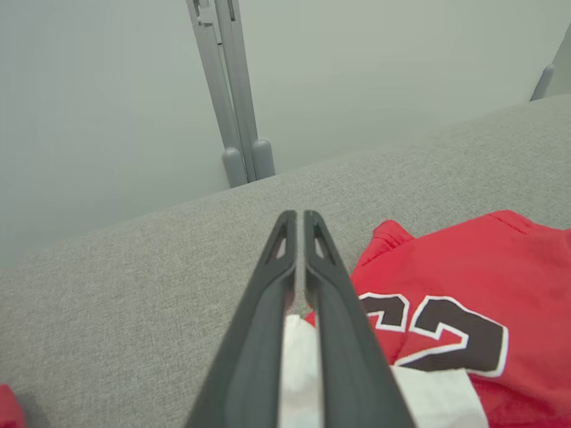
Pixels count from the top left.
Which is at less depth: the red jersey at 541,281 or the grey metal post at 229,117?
the red jersey
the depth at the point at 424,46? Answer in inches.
I'd say 24.9in.
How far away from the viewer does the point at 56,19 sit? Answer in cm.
Maybe 38.3cm.
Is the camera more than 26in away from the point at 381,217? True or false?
False
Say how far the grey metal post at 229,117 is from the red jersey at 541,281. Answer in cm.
approx 52.6cm
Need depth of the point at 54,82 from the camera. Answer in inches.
16.8in or so.
